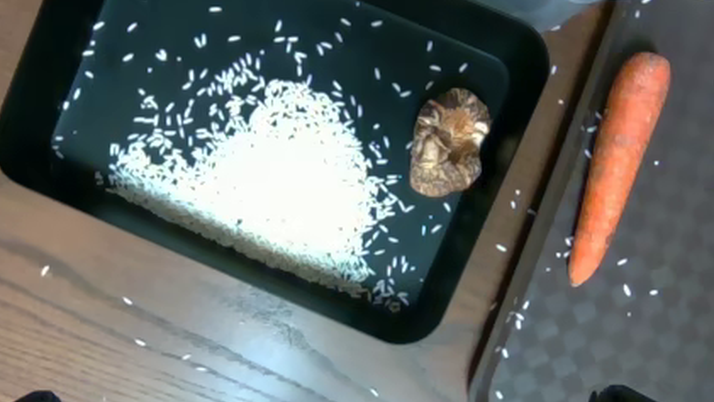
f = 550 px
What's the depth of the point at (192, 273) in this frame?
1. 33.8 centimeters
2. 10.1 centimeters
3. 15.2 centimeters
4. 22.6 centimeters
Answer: 1. 33.8 centimeters
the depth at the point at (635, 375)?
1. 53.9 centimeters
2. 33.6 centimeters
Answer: 2. 33.6 centimeters
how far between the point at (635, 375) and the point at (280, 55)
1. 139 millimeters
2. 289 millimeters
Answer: 2. 289 millimeters
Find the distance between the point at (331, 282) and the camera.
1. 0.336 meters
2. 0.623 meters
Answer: 1. 0.336 meters
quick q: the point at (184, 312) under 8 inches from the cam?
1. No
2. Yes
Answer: 1. No
